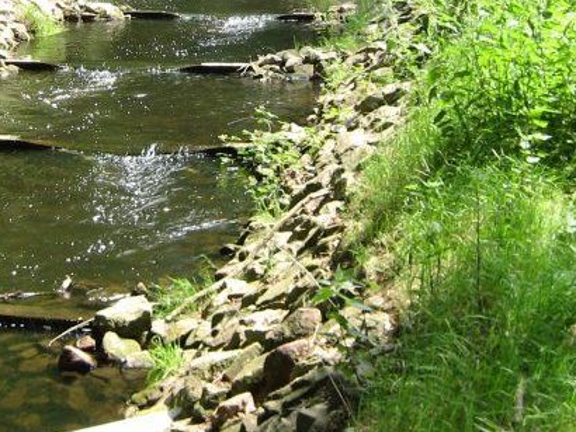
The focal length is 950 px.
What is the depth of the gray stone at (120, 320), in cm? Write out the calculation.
Endpoints: (93, 317), (153, 317)
Physical span ≈ 33.9 cm
Span in pixels = 153 − 93 = 60 px
Depth = focal length × physical span / span in pixels = 950 × 33.9 / 60 = 536.8 cm
